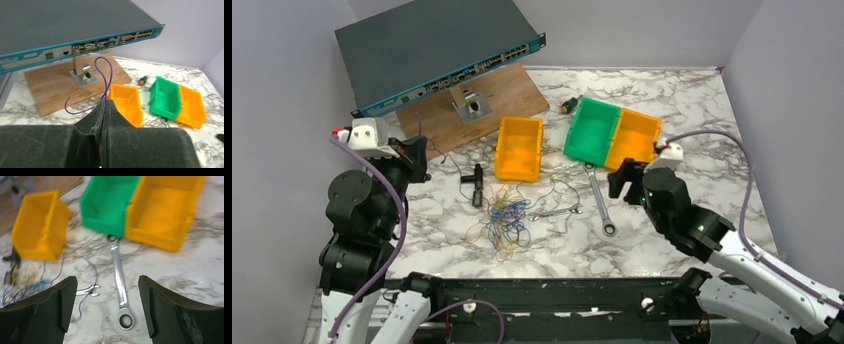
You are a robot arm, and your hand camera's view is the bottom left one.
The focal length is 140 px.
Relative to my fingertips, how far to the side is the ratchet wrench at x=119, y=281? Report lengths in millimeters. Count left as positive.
-23
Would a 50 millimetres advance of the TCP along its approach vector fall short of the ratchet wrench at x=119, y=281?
Yes
